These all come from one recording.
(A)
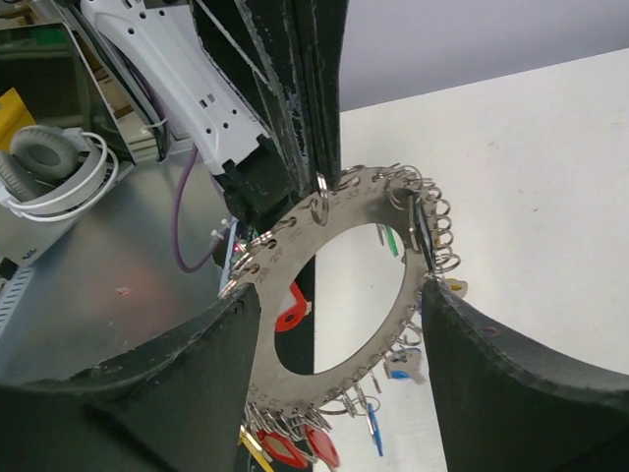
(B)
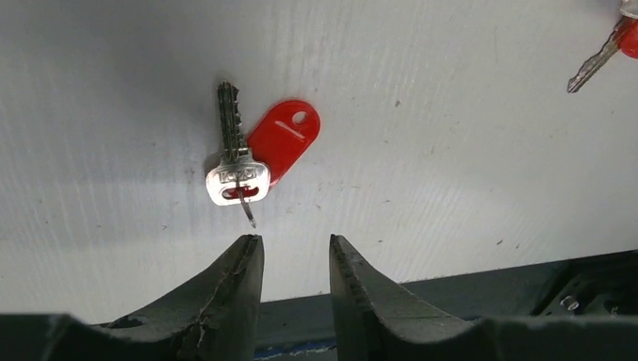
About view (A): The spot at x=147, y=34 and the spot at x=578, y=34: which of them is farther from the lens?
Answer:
the spot at x=578, y=34
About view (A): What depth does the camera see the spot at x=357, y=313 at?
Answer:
about 18.4 in
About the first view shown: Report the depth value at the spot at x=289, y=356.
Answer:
about 18.0 in
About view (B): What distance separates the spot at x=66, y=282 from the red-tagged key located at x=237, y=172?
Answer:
about 3.6 in
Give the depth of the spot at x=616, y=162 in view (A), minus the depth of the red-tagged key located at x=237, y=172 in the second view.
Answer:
13.2 in
